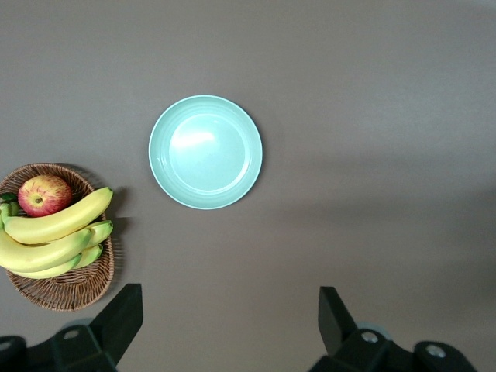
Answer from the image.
1. In the end effector frame, what up/down move lines me up with the mint-green plate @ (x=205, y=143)? Report lengths in mm.
111 millimetres up.
2. What distance along the pointing axis separates the jaws from the mint-green plate? Report lengths in mm.
386 millimetres.
